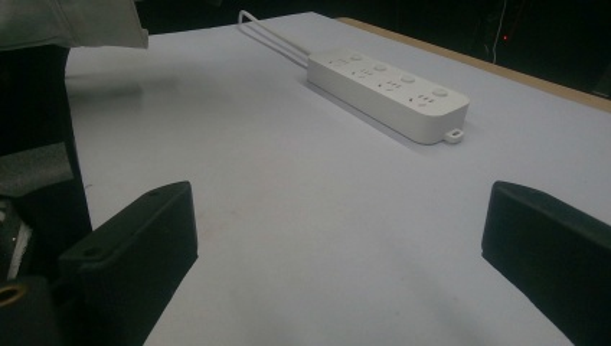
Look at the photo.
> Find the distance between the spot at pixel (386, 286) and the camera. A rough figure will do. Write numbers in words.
eighteen centimetres
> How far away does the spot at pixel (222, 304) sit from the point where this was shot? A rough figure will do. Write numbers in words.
seventeen centimetres
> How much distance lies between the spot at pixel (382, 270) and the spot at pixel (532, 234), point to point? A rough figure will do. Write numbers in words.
twelve centimetres
